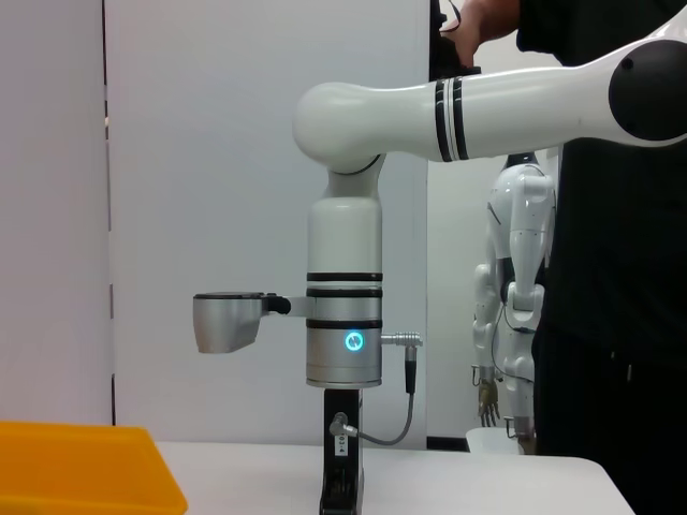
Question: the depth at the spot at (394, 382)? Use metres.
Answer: 0.819 m

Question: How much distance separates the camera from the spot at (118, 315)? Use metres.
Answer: 0.841 m

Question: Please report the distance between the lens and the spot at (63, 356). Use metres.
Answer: 0.743 m

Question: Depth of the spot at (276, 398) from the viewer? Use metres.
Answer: 0.833 m

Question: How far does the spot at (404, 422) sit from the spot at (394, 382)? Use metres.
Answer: 0.052 m

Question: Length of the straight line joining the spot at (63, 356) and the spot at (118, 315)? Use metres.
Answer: 0.109 m

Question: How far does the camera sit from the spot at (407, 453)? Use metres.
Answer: 0.789 m

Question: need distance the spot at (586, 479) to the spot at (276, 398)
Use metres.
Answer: 0.371 m

